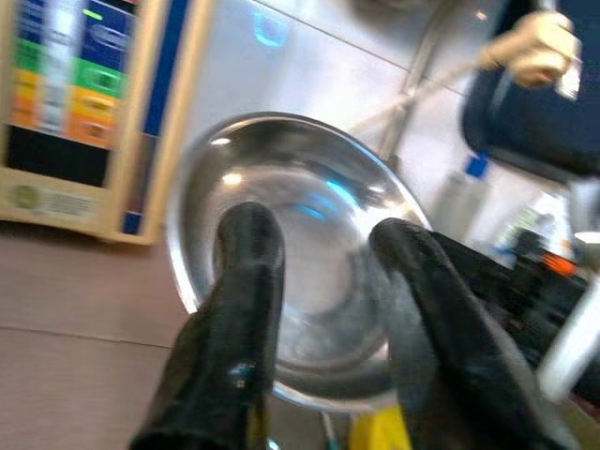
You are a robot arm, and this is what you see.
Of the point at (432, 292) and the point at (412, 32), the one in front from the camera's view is the point at (432, 292).
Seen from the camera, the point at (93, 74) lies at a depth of 27.7 cm.
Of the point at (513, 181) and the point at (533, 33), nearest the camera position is the point at (533, 33).
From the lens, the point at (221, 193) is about 18.1 cm away.
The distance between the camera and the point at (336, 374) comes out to 16.0 cm.
